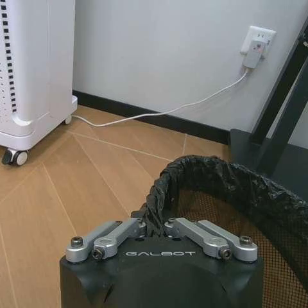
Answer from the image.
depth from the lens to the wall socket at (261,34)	0.84 m.
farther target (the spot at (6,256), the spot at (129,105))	The spot at (129,105).
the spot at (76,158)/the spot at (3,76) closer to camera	The spot at (3,76).
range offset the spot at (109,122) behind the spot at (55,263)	0.54 m.
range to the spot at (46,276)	0.46 m.
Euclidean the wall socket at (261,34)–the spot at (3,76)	0.78 m.
